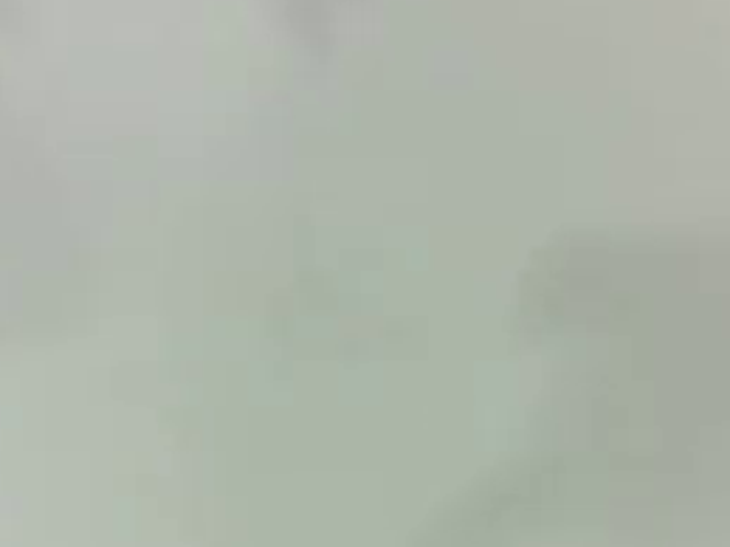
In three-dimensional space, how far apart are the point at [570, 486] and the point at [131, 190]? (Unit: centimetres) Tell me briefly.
A string stretched from the point at [570, 486] to the point at [131, 190] would measure 18.6 centimeters.

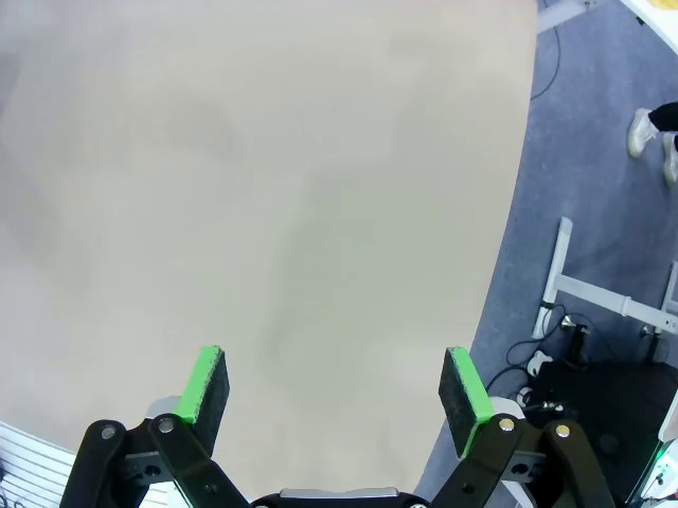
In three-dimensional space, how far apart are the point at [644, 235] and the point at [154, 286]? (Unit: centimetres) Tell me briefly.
A string stretched from the point at [644, 235] to the point at [154, 286] would measure 214.6 centimeters.

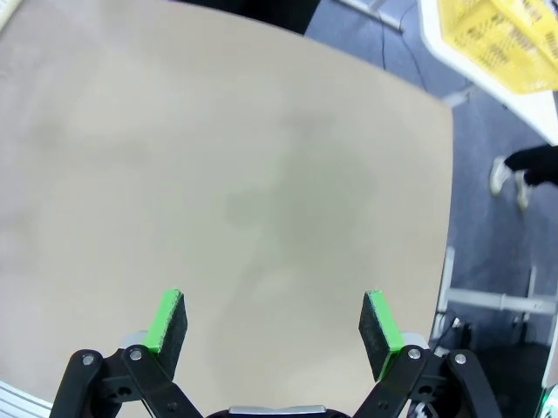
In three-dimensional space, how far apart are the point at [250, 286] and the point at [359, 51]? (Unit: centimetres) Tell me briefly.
A string stretched from the point at [250, 286] to the point at [359, 51] would measure 166.0 centimeters.

